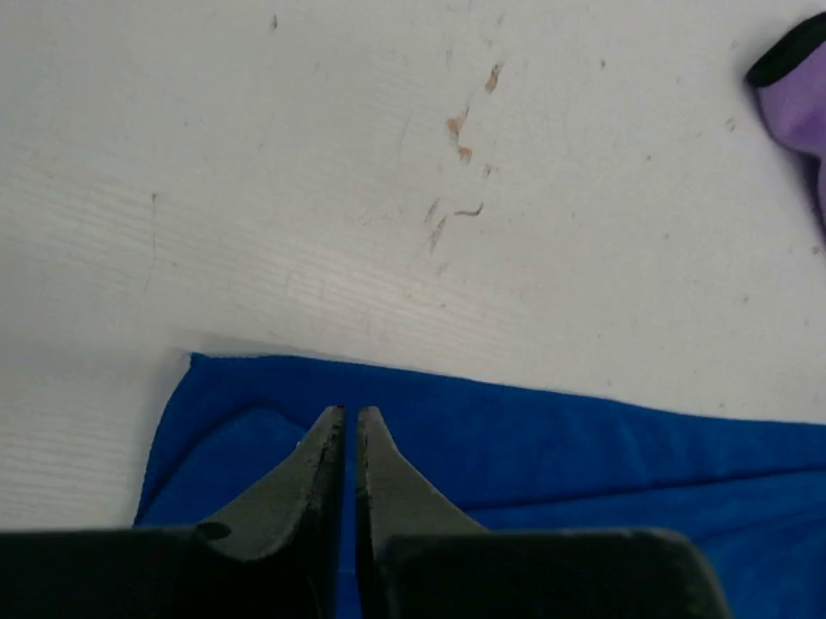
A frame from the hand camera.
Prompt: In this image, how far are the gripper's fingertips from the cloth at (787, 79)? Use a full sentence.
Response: The distance separating the cloth at (787, 79) from the fingertips is 12.8 inches.

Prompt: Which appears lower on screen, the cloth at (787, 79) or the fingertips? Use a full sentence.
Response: In the image, the fingertips appear lower than the cloth at (787, 79).

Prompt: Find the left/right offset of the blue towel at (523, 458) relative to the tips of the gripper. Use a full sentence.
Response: Laterally, the blue towel lies away from the gripper tips by 3.2 inches to the right.

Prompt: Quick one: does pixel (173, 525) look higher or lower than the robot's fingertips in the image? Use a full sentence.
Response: In the image, pixel (173, 525) appears lower than the robot's fingertips.

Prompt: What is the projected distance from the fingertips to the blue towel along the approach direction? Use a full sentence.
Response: Along the tool axis, the blue towel sits beyond the tool tip by 2.1 inches.

